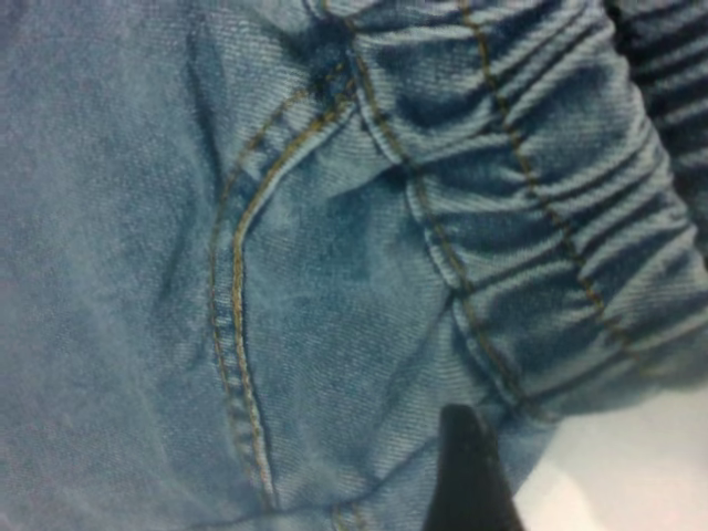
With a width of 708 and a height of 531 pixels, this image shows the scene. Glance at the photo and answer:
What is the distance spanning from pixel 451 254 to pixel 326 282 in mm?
31

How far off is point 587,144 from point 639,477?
79 mm

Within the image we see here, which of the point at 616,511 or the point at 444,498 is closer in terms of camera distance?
the point at 444,498

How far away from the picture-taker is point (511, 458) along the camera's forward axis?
135mm

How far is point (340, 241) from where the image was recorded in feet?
0.455

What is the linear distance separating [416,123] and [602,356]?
0.051 m

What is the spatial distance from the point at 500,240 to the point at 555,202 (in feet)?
0.039

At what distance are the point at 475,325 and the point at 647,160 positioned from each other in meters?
0.041

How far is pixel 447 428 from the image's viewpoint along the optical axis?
0.119 meters

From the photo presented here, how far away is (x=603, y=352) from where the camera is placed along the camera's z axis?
0.114m

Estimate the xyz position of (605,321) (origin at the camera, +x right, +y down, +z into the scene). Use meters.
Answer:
(0.043, 0.008, 0.112)

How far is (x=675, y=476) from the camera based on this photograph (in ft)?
0.466

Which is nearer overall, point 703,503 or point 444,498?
point 444,498

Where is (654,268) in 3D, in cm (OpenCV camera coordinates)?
(4.8, -0.1, 10.7)

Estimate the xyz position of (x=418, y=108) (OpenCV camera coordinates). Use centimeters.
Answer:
(1.2, -2.8, 11.6)

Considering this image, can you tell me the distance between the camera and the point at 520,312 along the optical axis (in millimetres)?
120

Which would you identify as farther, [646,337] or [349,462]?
[349,462]

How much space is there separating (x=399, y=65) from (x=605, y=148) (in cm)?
3.6

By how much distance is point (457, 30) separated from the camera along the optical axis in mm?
111

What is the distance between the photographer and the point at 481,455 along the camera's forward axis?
103 millimetres

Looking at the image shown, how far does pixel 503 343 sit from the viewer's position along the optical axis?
123 millimetres
